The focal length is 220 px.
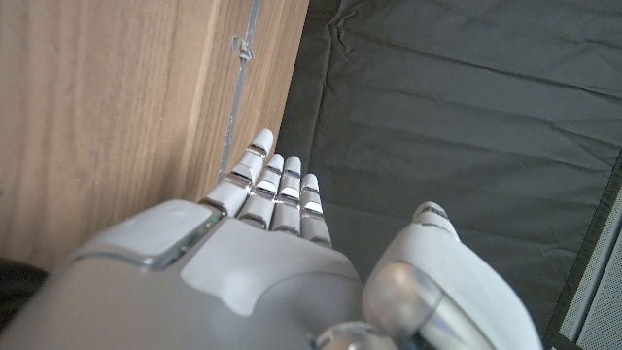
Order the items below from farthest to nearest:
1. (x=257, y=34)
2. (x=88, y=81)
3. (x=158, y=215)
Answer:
1. (x=257, y=34)
2. (x=88, y=81)
3. (x=158, y=215)

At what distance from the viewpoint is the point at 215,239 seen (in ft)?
0.210

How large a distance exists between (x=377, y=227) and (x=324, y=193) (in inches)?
6.50

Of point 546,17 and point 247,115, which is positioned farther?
point 546,17

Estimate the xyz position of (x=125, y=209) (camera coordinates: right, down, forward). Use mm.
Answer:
(-140, 18, 160)

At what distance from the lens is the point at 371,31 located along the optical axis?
51.7 centimetres

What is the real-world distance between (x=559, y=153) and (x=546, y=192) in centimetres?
9.5

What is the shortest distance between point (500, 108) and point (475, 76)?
0.095 metres

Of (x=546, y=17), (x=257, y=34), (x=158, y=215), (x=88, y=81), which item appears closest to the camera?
(x=158, y=215)

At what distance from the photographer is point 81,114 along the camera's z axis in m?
0.117

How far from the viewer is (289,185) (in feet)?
0.479

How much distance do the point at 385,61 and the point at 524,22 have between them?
1.079ft

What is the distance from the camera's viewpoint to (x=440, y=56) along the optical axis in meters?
0.519

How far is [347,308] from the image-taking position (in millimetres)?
60

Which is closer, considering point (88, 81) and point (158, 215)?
point (158, 215)

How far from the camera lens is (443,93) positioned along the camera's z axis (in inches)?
20.83

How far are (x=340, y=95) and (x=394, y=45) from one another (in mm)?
165

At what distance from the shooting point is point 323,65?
531 millimetres

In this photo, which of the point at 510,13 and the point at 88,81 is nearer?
the point at 88,81

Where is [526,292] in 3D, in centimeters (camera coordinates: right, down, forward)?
(57.9, 27.7, 59.1)

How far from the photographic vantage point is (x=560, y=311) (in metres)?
0.591

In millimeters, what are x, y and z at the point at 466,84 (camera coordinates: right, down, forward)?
(370, -221, 525)
